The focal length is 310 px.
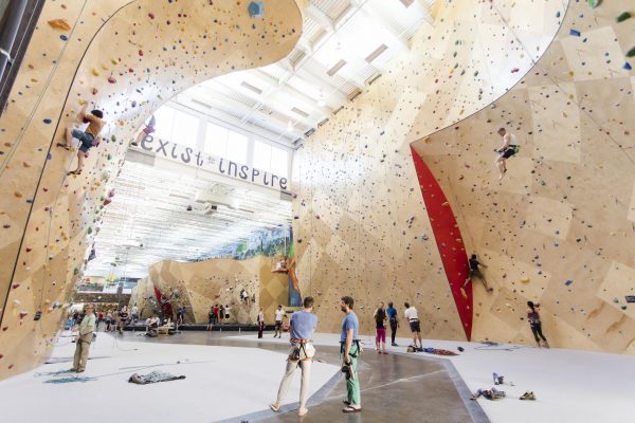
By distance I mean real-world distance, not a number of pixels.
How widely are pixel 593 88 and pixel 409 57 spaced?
6.38 m

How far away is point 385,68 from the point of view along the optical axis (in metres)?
12.6

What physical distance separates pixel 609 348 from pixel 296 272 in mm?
11214

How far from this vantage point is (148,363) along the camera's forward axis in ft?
20.1

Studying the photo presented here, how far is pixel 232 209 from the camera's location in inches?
748

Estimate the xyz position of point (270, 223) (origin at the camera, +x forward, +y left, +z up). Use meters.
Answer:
(22.08, 3.32, -0.86)

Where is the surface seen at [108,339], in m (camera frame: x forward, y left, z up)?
(11.34, 7.56, -4.65)

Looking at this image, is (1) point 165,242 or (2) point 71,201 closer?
(2) point 71,201

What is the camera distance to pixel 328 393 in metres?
3.83

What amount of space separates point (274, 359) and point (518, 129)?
766cm

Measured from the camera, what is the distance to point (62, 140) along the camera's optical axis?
4.20m

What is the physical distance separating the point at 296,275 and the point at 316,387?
36.6ft

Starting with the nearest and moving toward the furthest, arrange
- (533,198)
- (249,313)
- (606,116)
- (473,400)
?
(473,400) → (606,116) → (533,198) → (249,313)

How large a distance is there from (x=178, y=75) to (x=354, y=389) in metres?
5.89

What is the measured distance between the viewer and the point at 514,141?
22.1ft

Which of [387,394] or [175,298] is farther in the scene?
[175,298]

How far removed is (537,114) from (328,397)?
726 cm

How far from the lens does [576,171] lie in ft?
22.3

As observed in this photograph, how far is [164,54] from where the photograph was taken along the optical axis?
5297 mm

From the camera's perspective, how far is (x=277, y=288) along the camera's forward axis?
18922mm

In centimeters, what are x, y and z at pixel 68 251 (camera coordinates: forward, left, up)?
(545, 433, -69)

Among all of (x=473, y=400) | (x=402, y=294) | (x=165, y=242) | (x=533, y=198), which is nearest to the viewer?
(x=473, y=400)

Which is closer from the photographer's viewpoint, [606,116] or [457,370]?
[457,370]
